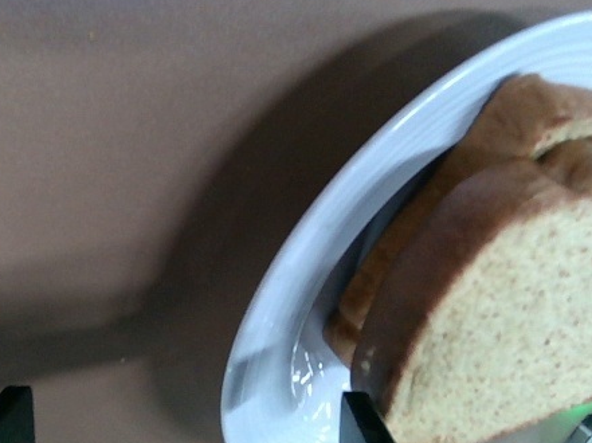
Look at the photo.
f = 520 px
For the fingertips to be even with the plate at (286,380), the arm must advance 2.7 centimetres.
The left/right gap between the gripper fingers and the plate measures 3.5 centimetres right.
